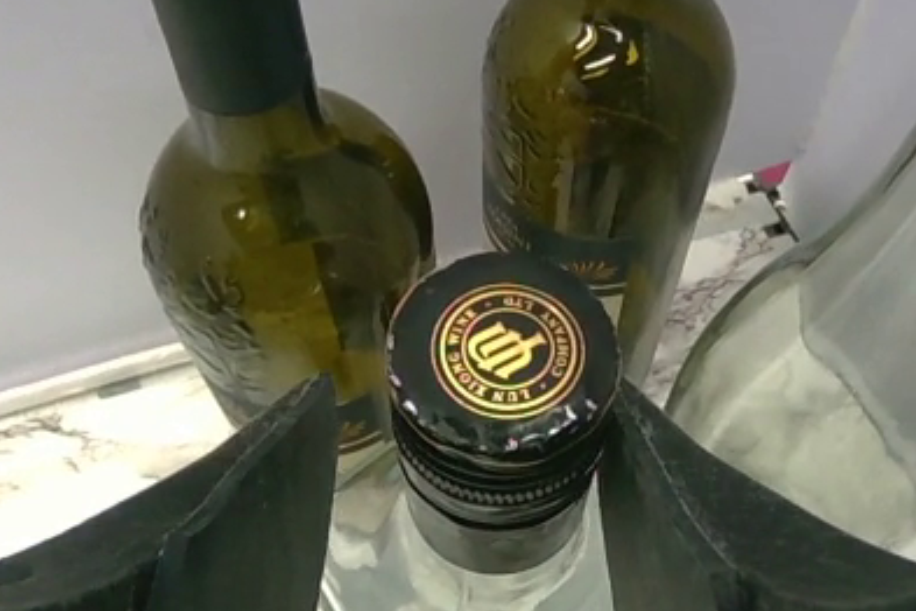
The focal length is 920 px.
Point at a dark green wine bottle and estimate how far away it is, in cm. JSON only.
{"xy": [609, 71], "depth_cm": 24.5}
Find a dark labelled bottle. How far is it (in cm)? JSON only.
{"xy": [287, 239], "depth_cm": 21.1}
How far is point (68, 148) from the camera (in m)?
0.329
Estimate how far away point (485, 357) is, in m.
0.109
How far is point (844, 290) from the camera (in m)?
0.205
